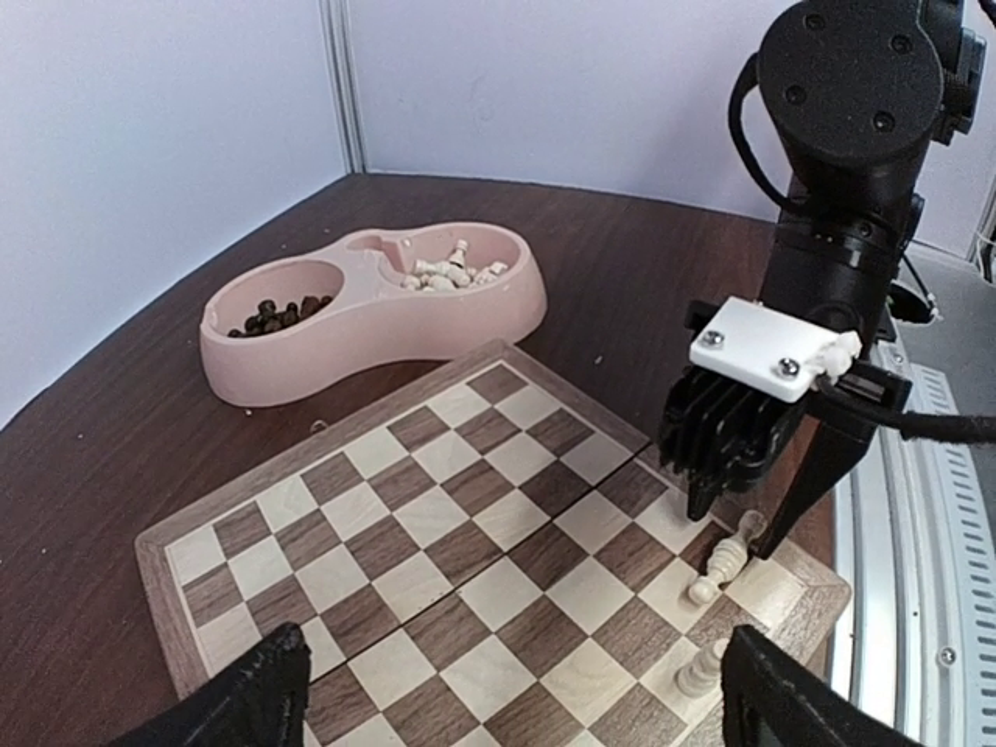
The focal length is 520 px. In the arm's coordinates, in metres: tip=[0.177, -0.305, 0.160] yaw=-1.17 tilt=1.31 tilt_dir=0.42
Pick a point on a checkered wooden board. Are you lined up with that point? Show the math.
Checkered wooden board: at (475, 551)
Spot straight below the gripper: below the picture
Offset right in the picture ≈ -0.028 m
Offset up in the picture ≈ 0.104 m
Picture right, in the arm's axes = (cos(yaw), sin(yaw)) = (cos(-1.17), sin(-1.17)) = (0.390, -0.921)
Picture up, in the arm's axes = (-sin(yaw), cos(yaw)) = (0.921, 0.390)
Move = offset right × picture right + offset up × picture up = -0.028 × (0.390, -0.921) + 0.104 × (0.921, 0.390) = (0.085, 0.066) m
Target = tip + move = (0.177, -0.305) + (0.085, 0.066) = (0.262, -0.239) m
Length of the move = √(0.085² + 0.066²) = 0.108 m
Lined up (within 0.02 m)? 0.108 ≥ 0.02, so no
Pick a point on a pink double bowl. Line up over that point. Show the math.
Pink double bowl: at (375, 322)
Spot straight below the gripper: below the picture
Offset right in the picture ≈ -0.115 m
Offset up in the picture ≈ 0.293 m
Picture right, in the arm's axes = (cos(yaw), sin(yaw)) = (cos(-1.17), sin(-1.17)) = (0.390, -0.921)
Picture up, in the arm's axes = (-sin(yaw), cos(yaw)) = (0.921, 0.390)
Move = offset right × picture right + offset up × picture up = -0.115 × (0.390, -0.921) + 0.293 × (0.921, 0.390) = (0.225, 0.220) m
Target = tip + move = (0.177, -0.305) + (0.225, 0.220) = (0.402, -0.085) m
Length of the move = √(0.225² + 0.220²) = 0.315 m
Already lined up (within 0.02 m)? 0.315 ≥ 0.02, so no
